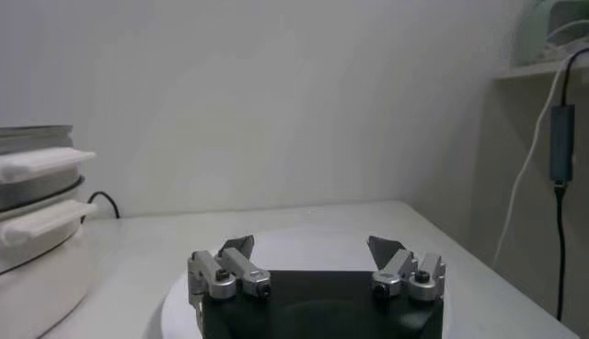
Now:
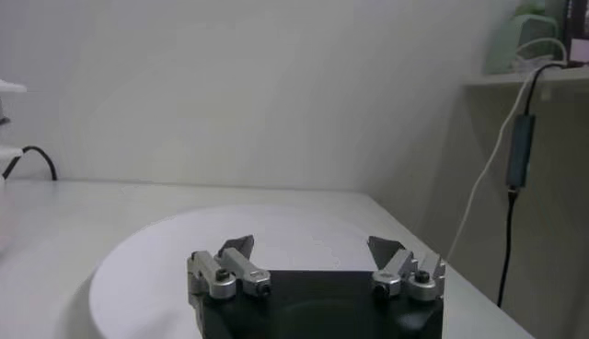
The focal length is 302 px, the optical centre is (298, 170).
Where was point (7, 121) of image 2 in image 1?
[82, 180]
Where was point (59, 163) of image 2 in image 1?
[120, 202]
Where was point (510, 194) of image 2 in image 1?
[557, 190]
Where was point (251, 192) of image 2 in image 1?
[290, 211]
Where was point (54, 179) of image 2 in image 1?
[118, 217]
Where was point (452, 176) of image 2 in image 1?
[492, 173]
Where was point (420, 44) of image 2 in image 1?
[440, 47]
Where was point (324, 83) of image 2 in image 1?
[348, 99]
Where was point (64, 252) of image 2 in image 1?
[136, 285]
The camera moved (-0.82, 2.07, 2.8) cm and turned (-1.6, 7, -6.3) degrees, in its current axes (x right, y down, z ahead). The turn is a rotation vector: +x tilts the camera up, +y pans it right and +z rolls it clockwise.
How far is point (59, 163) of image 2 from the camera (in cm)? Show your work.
Same point in image 1: (120, 202)
Lens distortion: small
With the camera's turn undone = (120, 202) rotated by (1.6, -7, 6.3) degrees = (64, 172)
Disparity in y = 172 − 163 = 9 px, too small to triangulate
Depth ≈ 60.2 cm
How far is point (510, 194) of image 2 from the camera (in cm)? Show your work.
Same point in image 1: (557, 190)
Lens distortion: small
With the camera's turn undone = (557, 190) rotated by (1.6, -7, 6.3) degrees = (495, 204)
Disparity in x = 495 − 510 = -15 px
Pixels from centre = 495 − 298 = 197 px
Depth = (focal length × move right − pixels from centre × move ahead) / disparity = (302 × (-0.82) − 197 × 2.8) / (-15) = (-247.64 − 551.6) / (-15) = -799.24 / (-15) = 53.3 cm
